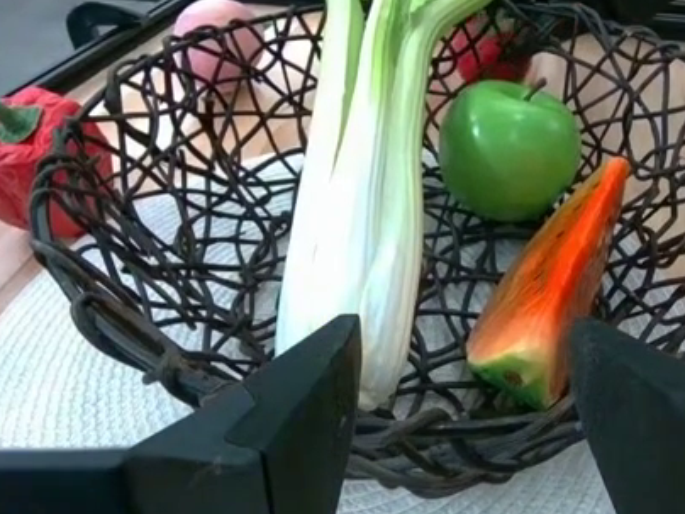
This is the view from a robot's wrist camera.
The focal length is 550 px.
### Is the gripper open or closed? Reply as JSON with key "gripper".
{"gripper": "open"}

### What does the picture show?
An open black gripper is over a dark woven basket holding a celery stalk, a green apple and an orange carrot-like item with a green end, with a red pepper-like item and a pink round object outside it.

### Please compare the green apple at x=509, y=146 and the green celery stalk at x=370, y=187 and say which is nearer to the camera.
the green celery stalk

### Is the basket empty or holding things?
Holding things

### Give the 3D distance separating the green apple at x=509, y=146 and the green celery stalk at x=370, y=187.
98 mm

